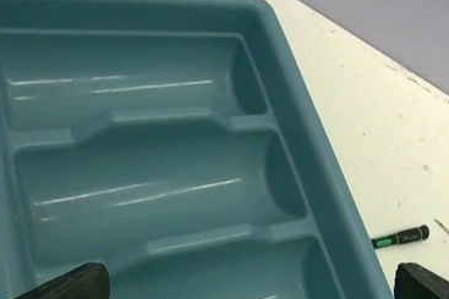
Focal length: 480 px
(1) Sliding the teal-blue tray at (147, 137) straight sideways out of the frame, which way is the shorter trip, right or left?
Options: right | left
Solution: left
(2) Which side edge of the image is the teal-blue tray at (147, 137) close to, left or right?
Options: right | left
Solution: left
